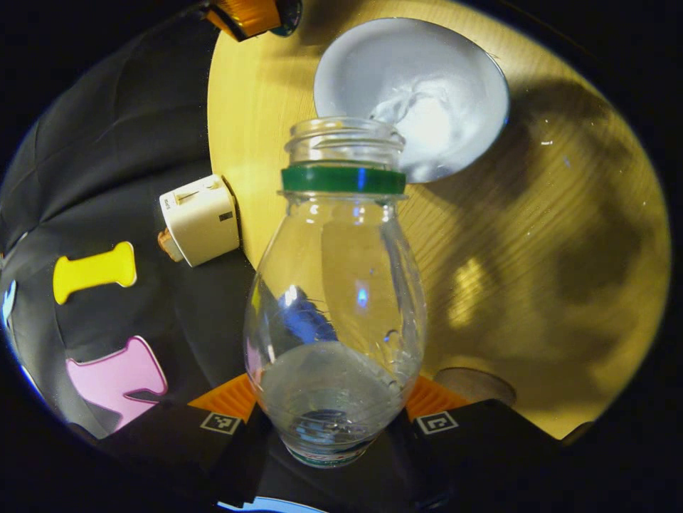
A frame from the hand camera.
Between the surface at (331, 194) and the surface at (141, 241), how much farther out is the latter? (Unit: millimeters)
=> 315
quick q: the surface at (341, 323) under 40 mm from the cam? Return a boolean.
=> False
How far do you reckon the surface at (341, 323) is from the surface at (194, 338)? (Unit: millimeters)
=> 439
